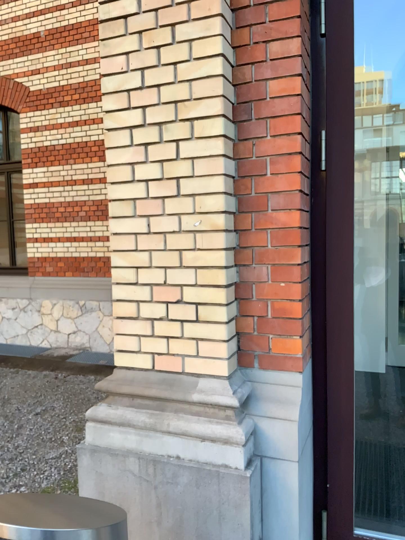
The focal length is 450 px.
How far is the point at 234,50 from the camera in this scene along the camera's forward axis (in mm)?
1740

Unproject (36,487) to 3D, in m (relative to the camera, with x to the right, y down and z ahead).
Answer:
(-1.04, 1.40, 2.84)

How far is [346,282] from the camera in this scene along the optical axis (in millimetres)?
1915

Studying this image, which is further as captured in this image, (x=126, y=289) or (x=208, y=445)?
(x=126, y=289)

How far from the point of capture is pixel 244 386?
1711 millimetres

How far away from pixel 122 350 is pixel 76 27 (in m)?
1.34

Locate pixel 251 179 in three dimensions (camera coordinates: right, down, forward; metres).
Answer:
(0.19, -0.33, 1.76)

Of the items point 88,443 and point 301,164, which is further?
point 88,443

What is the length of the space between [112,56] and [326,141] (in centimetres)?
93

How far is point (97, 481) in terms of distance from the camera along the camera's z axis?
184 centimetres

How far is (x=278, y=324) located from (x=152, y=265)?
0.55 metres

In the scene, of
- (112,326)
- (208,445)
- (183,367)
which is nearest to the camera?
(208,445)

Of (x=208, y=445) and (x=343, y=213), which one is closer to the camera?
(x=208, y=445)

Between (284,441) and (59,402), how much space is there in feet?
10.4

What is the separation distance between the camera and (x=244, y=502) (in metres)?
1.60

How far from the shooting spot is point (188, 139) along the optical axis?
170cm

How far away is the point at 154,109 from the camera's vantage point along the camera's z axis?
1.74 metres

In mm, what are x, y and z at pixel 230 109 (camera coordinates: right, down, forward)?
(111, -606, 1771)

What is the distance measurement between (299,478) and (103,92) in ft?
5.94

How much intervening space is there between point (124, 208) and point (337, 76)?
3.34ft

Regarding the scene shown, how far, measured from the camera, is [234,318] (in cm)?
183

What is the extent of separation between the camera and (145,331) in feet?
6.02

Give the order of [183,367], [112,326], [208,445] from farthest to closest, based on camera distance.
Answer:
1. [112,326]
2. [183,367]
3. [208,445]
